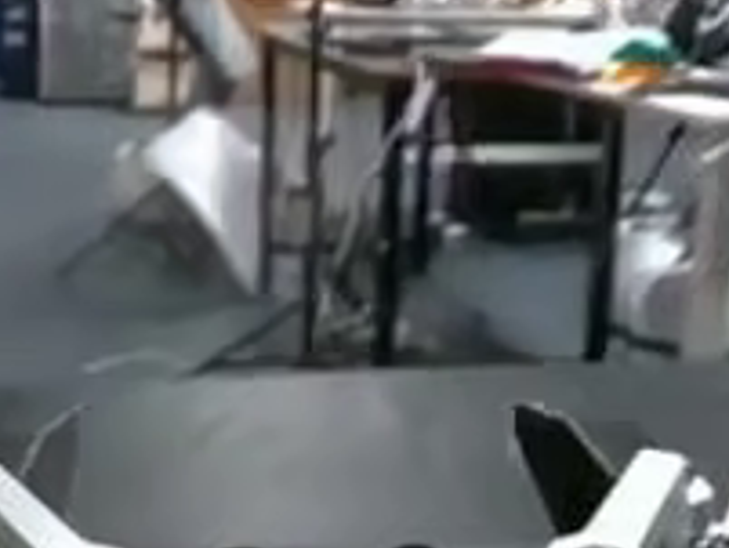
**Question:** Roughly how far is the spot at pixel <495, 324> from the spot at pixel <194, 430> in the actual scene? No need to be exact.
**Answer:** 2.6 m

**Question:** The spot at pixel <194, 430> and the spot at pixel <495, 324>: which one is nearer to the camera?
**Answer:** The spot at pixel <194, 430>

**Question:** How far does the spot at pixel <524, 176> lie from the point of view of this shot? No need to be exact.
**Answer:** 4.2 m

